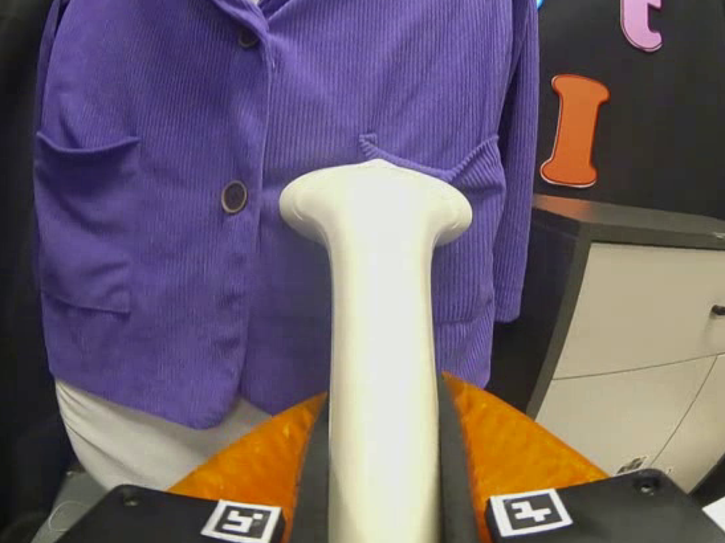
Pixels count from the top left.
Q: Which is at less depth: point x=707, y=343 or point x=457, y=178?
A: point x=457, y=178
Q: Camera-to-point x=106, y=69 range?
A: 26.0cm
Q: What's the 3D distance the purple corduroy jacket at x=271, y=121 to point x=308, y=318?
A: 15.3cm
